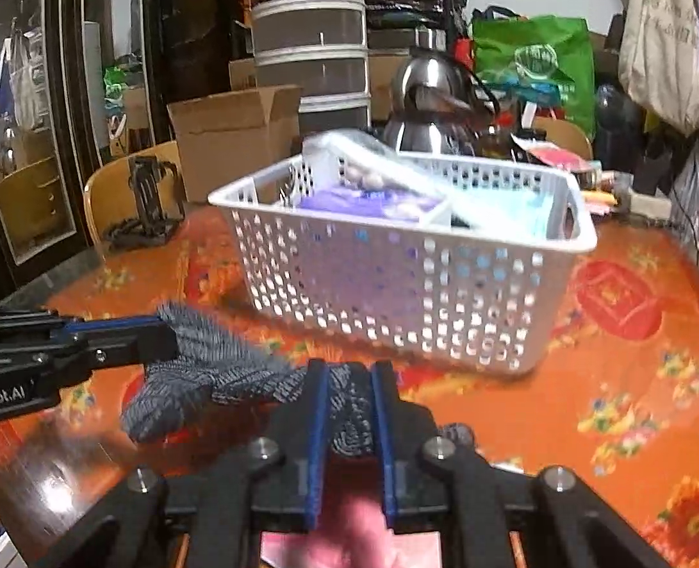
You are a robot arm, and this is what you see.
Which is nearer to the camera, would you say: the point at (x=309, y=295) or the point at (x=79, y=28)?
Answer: The point at (x=309, y=295)
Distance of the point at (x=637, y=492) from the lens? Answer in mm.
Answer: 175 millimetres
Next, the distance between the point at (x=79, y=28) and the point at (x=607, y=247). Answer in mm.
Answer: 1190 millimetres
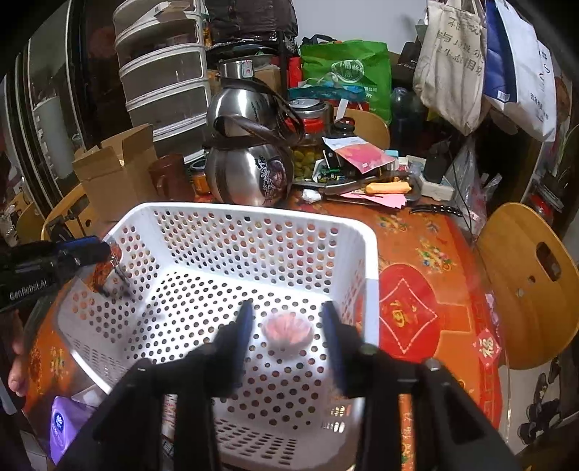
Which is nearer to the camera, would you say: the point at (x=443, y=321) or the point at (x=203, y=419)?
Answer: The point at (x=203, y=419)
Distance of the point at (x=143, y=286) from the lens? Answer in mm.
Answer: 274 millimetres
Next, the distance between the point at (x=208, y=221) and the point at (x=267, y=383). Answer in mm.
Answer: 193 millimetres
